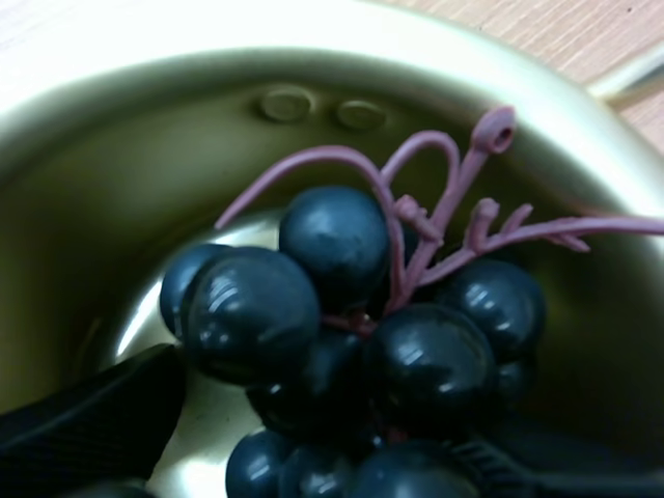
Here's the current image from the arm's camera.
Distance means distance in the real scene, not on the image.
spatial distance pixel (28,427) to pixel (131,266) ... 6.0 centimetres
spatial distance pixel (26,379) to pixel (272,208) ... 8.1 centimetres
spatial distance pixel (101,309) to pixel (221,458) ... 5.9 centimetres
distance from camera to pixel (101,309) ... 12.0 centimetres
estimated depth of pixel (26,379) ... 10.5 centimetres
